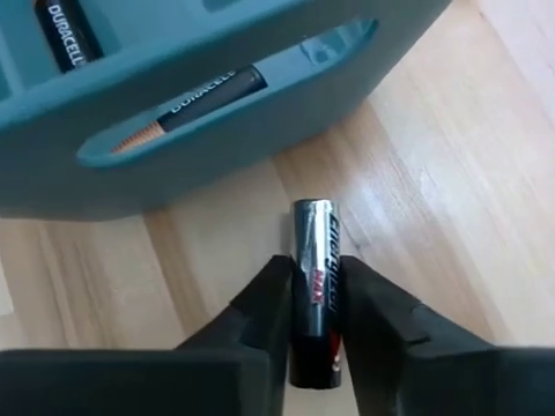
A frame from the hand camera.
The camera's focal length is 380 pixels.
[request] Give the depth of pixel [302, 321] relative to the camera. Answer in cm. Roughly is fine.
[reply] 9 centimetres
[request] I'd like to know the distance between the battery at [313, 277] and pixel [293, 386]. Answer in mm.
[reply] 29 millimetres
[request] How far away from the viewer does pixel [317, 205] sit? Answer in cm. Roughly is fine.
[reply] 9 centimetres
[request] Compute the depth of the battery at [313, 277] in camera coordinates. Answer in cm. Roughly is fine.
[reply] 9 centimetres
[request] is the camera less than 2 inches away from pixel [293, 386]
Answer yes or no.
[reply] no
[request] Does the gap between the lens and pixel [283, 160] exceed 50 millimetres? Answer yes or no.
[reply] yes
